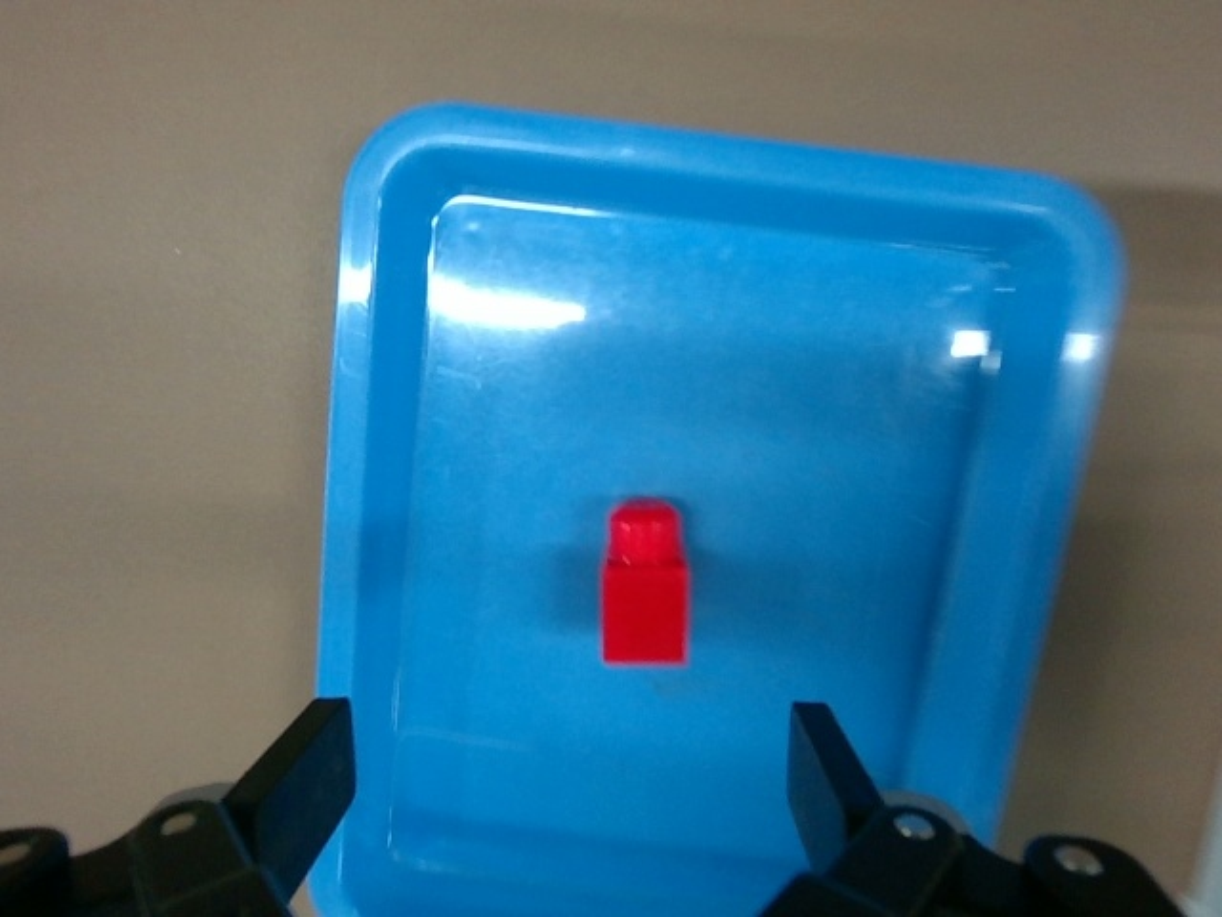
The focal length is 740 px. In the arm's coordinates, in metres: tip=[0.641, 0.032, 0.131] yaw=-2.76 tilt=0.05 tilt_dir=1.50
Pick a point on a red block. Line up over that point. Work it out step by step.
Red block: pixel (646, 591)
Where the gripper would land: (594, 600)
Error right in the picture: about 0.019 m
Error up in the picture: about 0.003 m
Picture right, in the arm's axes = (cos(yaw), sin(yaw)) = (cos(-2.76), sin(-2.76)) = (-0.928, -0.372)
Picture up, in the arm's axes = (-sin(yaw), cos(yaw)) = (0.372, -0.928)
Move = error right * picture right + error up * picture up = 0.019 * (-0.928, -0.372) + 0.003 * (0.372, -0.928) = (-0.017, -0.010) m
Goal = tip + move = (0.641, 0.032) + (-0.017, -0.010) = (0.624, 0.022) m
Length of the move = sqrt((-0.017)^2 + (-0.010)^2) = 0.01972 m
Lined up already (within 0.02 m)? 0.01972 < 0.02, so yes
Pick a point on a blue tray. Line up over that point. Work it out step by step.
Blue tray: pixel (833, 352)
Where the gripper would land: (594, 600)
Error right in the picture: about 0.091 m
Error up in the picture: about 0.087 m
Picture right, in the arm's axes = (cos(yaw), sin(yaw)) = (cos(-2.76), sin(-2.76)) = (-0.928, -0.372)
Picture up, in the arm's axes = (-sin(yaw), cos(yaw)) = (0.372, -0.928)
Move = error right * picture right + error up * picture up = 0.091 * (-0.928, -0.372) + 0.087 * (0.372, -0.928) = (-0.052, -0.115) m
Goal = tip + move = (0.641, 0.032) + (-0.052, -0.115) = (0.589, -0.083) m
Length of the move = sqrt((-0.052)^2 + (-0.115)^2) = 0.126 m
Lined up already (within 0.02 m)? 0.126 >= 0.02, so no
